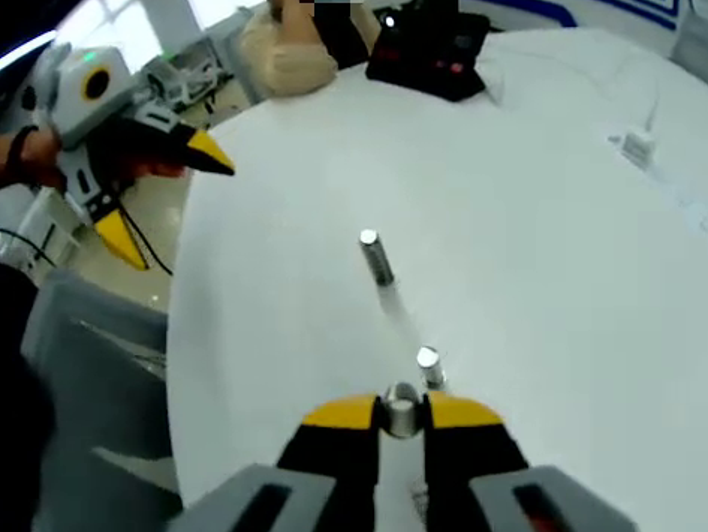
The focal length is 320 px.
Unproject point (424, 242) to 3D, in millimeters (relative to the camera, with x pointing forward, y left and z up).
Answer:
(274, -62, 21)

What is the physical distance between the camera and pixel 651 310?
16.7 cm

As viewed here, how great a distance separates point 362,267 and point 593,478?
0.254 metres

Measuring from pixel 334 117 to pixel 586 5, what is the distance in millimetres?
2431

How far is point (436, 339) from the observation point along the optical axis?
222mm

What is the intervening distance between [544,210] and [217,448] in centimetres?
36.4

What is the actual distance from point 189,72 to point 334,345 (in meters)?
2.724

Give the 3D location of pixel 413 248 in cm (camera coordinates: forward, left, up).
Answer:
(27.4, -5.3, 1.6)

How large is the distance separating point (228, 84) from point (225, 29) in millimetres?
796

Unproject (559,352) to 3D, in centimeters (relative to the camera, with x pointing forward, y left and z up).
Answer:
(18.5, -14.4, -6.6)

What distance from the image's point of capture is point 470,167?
12.29 inches

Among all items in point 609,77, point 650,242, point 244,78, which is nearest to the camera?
point 650,242

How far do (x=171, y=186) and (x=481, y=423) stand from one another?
283.5 centimetres

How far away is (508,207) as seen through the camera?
26.8cm

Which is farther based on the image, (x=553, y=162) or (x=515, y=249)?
(x=553, y=162)

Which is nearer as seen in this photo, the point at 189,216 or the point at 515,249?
the point at 515,249

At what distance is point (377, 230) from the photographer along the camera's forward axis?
11.71 inches

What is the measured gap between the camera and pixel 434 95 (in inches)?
16.45

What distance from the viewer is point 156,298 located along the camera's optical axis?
5.229 ft

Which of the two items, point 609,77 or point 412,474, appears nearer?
point 412,474

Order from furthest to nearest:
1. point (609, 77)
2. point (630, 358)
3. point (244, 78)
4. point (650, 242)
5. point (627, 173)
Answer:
point (244, 78) → point (609, 77) → point (627, 173) → point (650, 242) → point (630, 358)

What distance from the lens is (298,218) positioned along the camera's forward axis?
340mm

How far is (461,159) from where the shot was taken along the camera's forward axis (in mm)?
321
